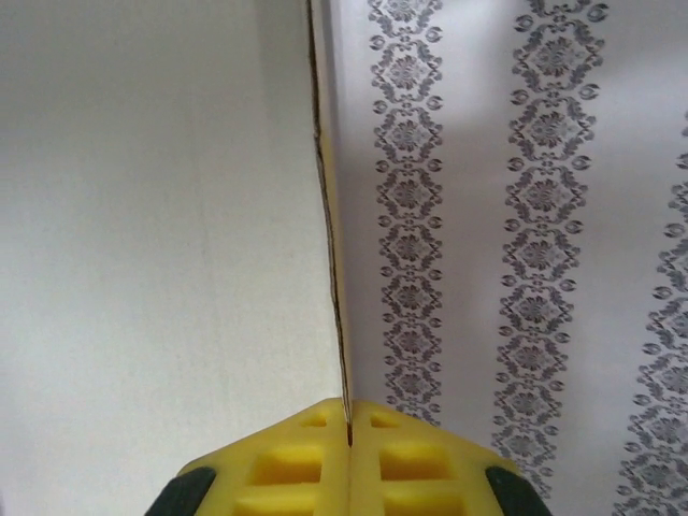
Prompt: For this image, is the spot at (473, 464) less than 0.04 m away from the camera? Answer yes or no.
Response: No.

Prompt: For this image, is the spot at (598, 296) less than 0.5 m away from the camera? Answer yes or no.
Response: Yes.

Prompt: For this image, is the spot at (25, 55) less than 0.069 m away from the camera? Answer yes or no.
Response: No.

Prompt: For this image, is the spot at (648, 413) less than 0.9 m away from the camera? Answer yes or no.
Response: Yes.

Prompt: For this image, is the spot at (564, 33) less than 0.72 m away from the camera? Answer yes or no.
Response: Yes.

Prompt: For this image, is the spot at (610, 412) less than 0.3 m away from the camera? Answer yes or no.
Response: No.

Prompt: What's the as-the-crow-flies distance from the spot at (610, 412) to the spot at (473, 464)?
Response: It comes to 0.476 m.

